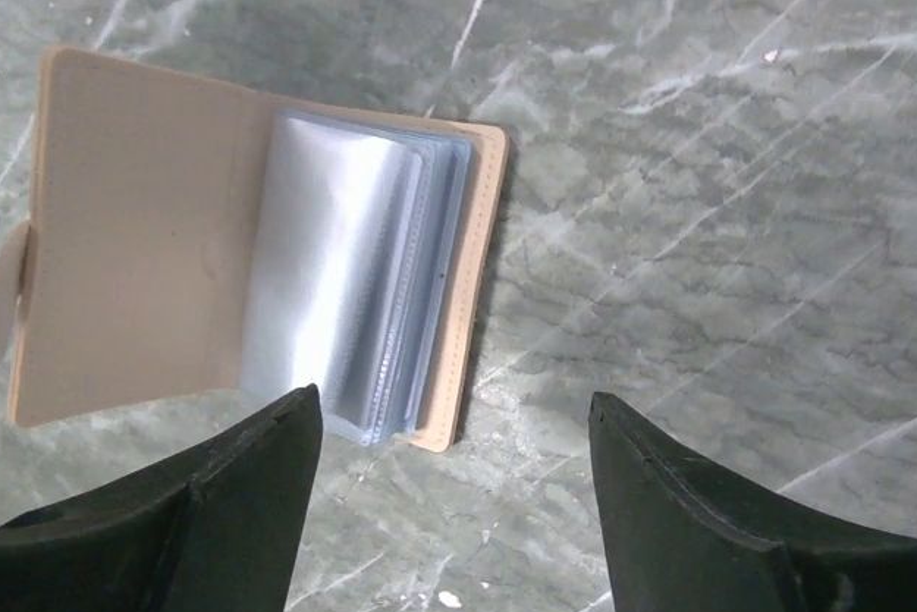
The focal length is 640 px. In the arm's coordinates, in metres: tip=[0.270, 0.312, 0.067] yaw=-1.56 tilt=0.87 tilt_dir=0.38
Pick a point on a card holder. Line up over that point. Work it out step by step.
Card holder: at (160, 279)
Where the gripper would land: (529, 370)
Error right in the picture ≈ -0.094 m
Error up in the picture ≈ 0.029 m
Picture right, in the arm's axes = (cos(yaw), sin(yaw)) = (cos(-1.56), sin(-1.56)) = (0.011, -1.000)
Picture up, in the arm's axes = (-sin(yaw), cos(yaw)) = (1.000, 0.011)
Move = error right × picture right + error up × picture up = -0.094 × (0.011, -1.000) + 0.029 × (1.000, 0.011) = (0.028, 0.094) m
New position = tip + move = (0.270, 0.312) + (0.028, 0.094) = (0.298, 0.406) m
Distance to move = √(0.028² + 0.094²) = 0.098 m
Lined up already (within 0.02 m)? 0.098 ≥ 0.02, so no
